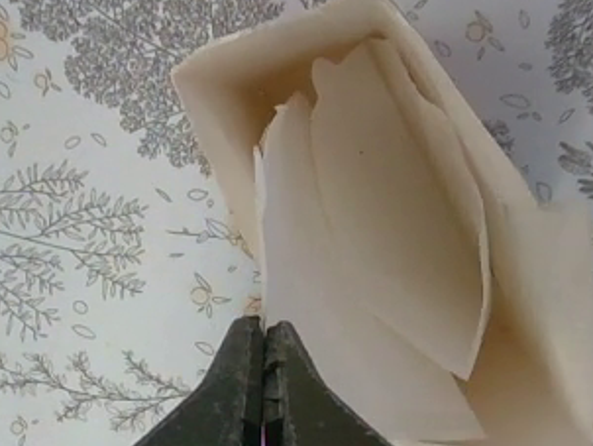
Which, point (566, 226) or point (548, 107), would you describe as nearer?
point (566, 226)

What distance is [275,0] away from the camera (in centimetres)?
31.9

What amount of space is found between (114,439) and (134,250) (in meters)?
0.088

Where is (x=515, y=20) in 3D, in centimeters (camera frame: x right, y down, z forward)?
(8.7, -8.0, 31.1)

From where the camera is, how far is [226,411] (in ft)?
0.319

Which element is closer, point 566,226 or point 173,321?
point 566,226

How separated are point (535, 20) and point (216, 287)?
0.171m

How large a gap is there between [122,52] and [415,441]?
21.4cm

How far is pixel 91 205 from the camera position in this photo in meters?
0.336

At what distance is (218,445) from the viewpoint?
8.6 centimetres

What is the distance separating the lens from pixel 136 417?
0.344 meters

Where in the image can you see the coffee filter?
[376,226]

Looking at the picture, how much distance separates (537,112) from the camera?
0.314 meters

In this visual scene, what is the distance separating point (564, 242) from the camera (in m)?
0.206

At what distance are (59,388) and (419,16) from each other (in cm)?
22.6

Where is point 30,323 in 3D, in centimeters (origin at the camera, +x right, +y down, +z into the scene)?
(-12.1, 4.6, 34.4)

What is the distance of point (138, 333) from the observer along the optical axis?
340mm
